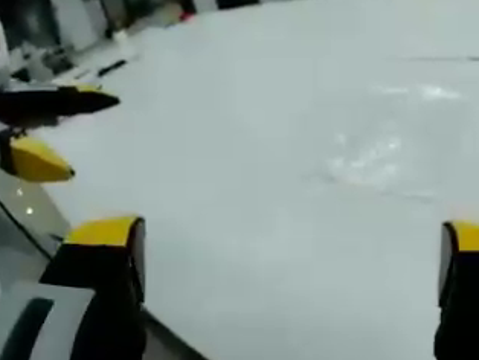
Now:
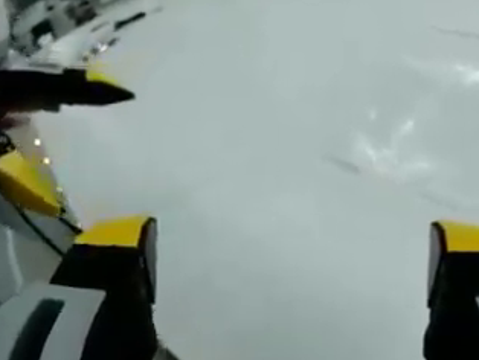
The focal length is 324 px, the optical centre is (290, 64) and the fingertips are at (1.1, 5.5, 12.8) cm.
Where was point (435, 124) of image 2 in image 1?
[406, 139]
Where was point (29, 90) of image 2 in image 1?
[29, 111]
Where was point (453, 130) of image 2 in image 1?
[423, 142]
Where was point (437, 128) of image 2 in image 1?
[408, 143]
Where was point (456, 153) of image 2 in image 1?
[427, 161]
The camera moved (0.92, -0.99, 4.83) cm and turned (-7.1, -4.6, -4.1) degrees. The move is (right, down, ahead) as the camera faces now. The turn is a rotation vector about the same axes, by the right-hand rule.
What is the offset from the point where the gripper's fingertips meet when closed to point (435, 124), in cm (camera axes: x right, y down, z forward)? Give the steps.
In image 1: (406, 139)
Lens distortion: large, but it has little effect on this depth
With the camera's turn undone = (406, 139) rotated by (7.1, 4.6, 4.1) degrees = (429, 108)
Shift in y = 108 - 124 = -16 px
Pixels from centre = 108 - 64 = 44 px
Depth = (focal length · move down - pixels from centre · move ahead) / shift = (324 · (-0.99) - 44 · 4.83) / (-16) = (-320.76 - 212.52) / (-16) = -533.28 / (-16) = 33.3 cm
Right of the camera ≈ 16.3 cm
Down from the camera ≈ 6.7 cm
From the fingertips = (right, down, depth) - fingertips = (16.3, 6.7, 33.3) - (1.1, 5.5, 12.8) = (15.2, 1.2, 20.5) cm
Between the fingers? no
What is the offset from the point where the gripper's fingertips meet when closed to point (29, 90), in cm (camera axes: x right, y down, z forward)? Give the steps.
In image 1: (29, 111)
Lens distortion: too large to triangulate
Estimated depth ≈ 20.7 cm
Right of the camera ≈ -22.0 cm
Down from the camera ≈ 2.2 cm
From the fingertips = (right, down, depth) - fingertips = (-22.0, 2.2, 20.7) - (1.1, 5.5, 12.8) = (-23.1, -3.3, 7.9) cm
Between the fingers? no
